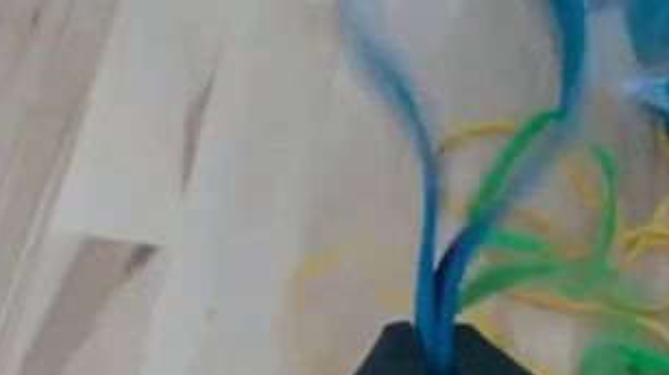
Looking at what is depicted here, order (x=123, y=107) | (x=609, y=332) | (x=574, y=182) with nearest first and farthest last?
(x=609, y=332) → (x=574, y=182) → (x=123, y=107)

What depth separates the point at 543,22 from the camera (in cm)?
26.3

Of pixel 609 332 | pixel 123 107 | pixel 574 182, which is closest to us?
pixel 609 332

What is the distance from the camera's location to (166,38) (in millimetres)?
271

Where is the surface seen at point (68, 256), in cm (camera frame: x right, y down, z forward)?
(-8.7, 2.3, 23.6)

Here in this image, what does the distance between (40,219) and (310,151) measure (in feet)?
0.306

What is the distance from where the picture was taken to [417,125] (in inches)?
9.75

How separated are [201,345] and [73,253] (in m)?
0.054

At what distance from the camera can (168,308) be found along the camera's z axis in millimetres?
225

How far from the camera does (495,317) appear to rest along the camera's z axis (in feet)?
0.708

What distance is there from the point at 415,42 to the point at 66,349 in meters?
0.158

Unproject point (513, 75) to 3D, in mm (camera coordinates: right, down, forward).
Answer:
(64, -40, 254)

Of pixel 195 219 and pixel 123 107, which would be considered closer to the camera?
pixel 195 219

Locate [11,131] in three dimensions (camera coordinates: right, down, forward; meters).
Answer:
(-0.113, -0.019, 0.258)

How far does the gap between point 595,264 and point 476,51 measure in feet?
0.292

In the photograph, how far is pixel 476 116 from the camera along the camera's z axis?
247 millimetres

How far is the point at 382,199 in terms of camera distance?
23.6 cm

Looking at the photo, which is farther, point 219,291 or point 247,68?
point 247,68

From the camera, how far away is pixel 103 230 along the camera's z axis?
0.783 feet

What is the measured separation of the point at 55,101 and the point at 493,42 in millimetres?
159

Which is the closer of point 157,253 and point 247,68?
point 157,253

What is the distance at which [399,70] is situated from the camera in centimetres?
25.8
